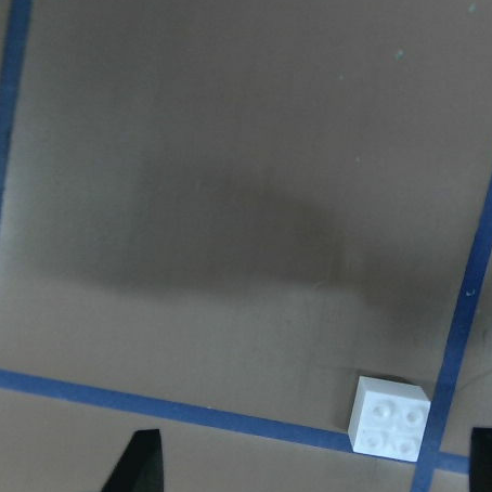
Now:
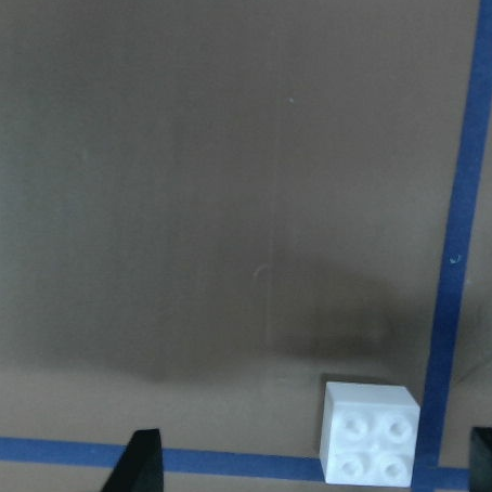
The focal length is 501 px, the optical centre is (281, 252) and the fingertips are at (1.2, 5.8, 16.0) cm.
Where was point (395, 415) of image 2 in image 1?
[411, 406]
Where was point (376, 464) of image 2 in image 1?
[393, 441]
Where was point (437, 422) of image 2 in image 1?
[442, 416]
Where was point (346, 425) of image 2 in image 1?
[373, 409]
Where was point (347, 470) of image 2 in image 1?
[370, 443]
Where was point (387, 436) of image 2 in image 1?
[403, 421]
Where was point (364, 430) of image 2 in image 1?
[387, 415]
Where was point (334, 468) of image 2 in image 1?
[360, 440]
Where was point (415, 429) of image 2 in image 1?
[425, 419]
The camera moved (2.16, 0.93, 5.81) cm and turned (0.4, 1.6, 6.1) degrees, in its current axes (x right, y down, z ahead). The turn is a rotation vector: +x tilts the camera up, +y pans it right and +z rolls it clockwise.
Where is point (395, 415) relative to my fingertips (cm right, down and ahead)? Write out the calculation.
In image 1: (411, 406)
Lens distortion: small
Without the rotation = (411, 406) rotated by (-0.4, -1.6, -6.1) degrees = (412, 395)
Shift in y = 395 - 415 = -20 px
Pixels from centre = 395 - 252 = 143 px
Depth = (focal length · move down - pixels from centre · move ahead) / shift = (501 · 0.93 - 143 · 5.81) / (-20) = (465.93 - 830.83) / (-20) = -364.9 / (-20) = 18.2 cm
Right of the camera = (x - centre x) · depth / focal length = (395 - 281) · 18.2 / 501 = 4.1 cm
Down from the camera = (y - centre y) · depth / focal length = (415 - 252) · 18.2 / 501 = 5.9 cm
Offset = (right, down, depth) - fingertips = (4.1, 5.9, 18.2) - (1.2, 5.8, 16.0) = (2.9, 0.1, 2.2) cm
Between the fingers? no
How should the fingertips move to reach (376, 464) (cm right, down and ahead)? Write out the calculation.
In image 1: (393, 441)
Lens distortion: small
Without the rotation = (393, 441) rotated by (-0.4, -1.6, -6.1) degrees = (398, 432)
Shift in y = 432 - 464 = -32 px
Pixels from centre = 432 - 252 = 180 px
Depth = (focal length · move down - pixels from centre · move ahead) / shift = (501 · 0.93 - 180 · 5.81) / (-32) = (465.93 - 1045.8) / (-32) = -579.87 / (-32) = 18.1 cm
Right of the camera = (x - centre x) · depth / focal length = (376 - 281) · 18.1 / 501 = 3.4 cm
Down from the camera = (y - centre y) · depth / focal length = (464 - 252) · 18.1 / 501 = 7.7 cm
Offset = (right, down, depth) - fingertips = (3.4, 7.7, 18.1) - (1.2, 5.8, 16.0) = (2.2, 1.9, 2.1) cm
Between the fingers? no
